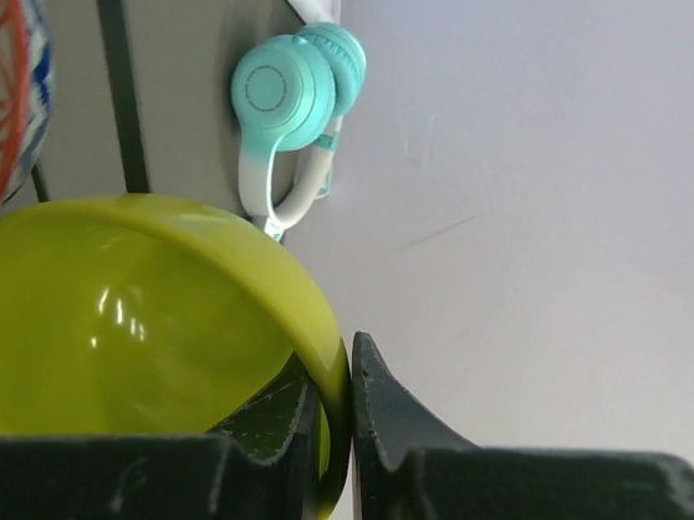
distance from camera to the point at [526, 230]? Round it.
Around 0.52 m
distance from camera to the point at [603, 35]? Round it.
Around 0.51 m
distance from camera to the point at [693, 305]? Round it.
Around 0.48 m
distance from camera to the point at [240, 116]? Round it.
Around 0.38 m
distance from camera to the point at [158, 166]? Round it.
Around 0.33 m
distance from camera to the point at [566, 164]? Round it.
Around 0.51 m
